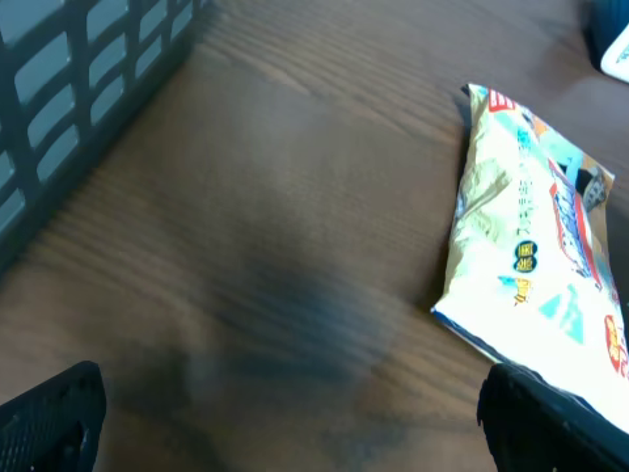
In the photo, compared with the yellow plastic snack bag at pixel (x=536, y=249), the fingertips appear lower.
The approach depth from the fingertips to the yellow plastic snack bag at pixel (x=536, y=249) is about 12.1 centimeters.
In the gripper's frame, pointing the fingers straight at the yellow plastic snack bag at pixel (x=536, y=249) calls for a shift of 12.7 centimeters right and 2.9 centimeters down.
